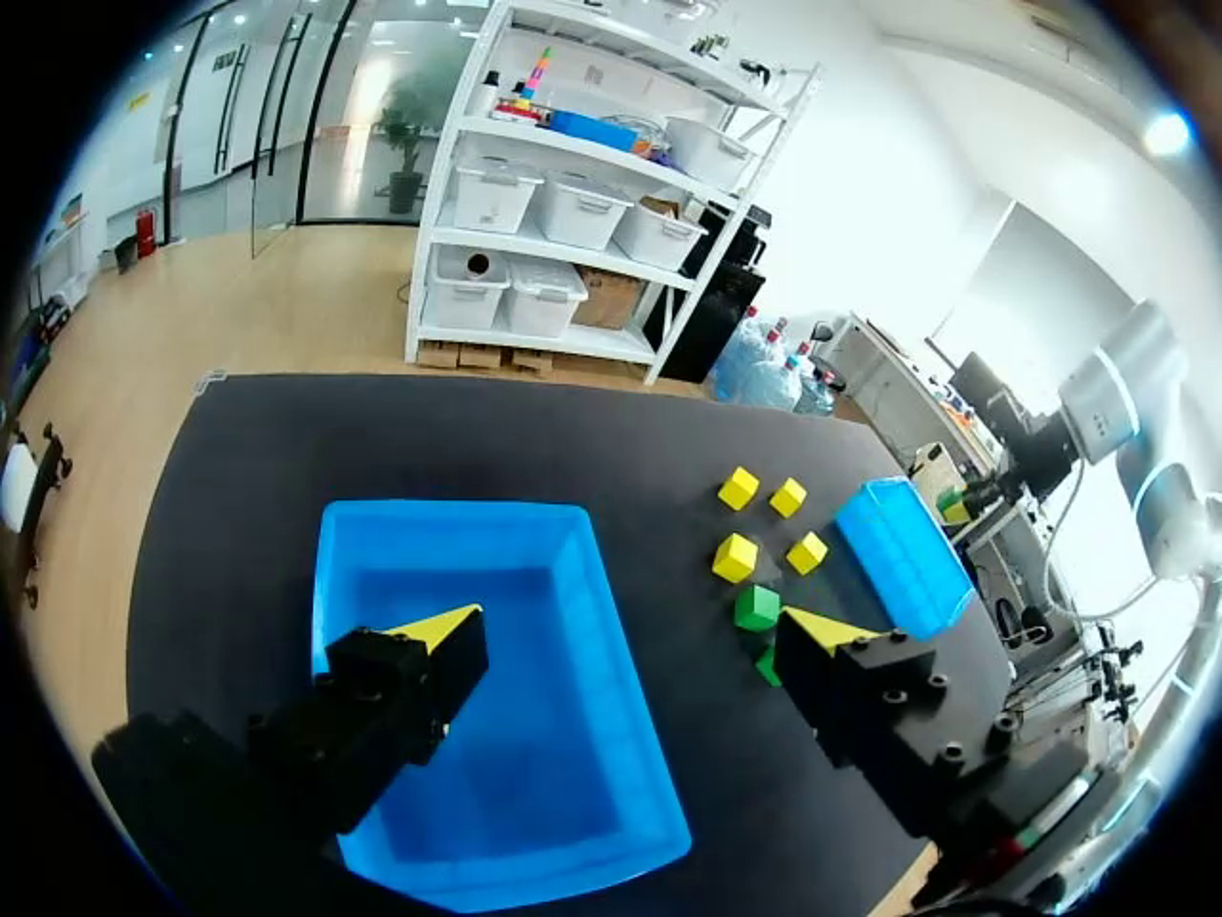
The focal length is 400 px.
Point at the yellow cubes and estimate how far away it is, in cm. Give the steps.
Location: (736, 558)
Opposite edges: (725, 580), (745, 539)
Size in the image = sqrt((745 - 725)**2 + (580 - 539)**2) = 46 px
Real size ~ 4.3 cm
Distance = focal length * real size / size in the image = 400 * 4.3 / 46 = 37.4 cm
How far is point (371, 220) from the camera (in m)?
2.028
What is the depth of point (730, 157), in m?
1.123
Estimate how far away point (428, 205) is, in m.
0.978
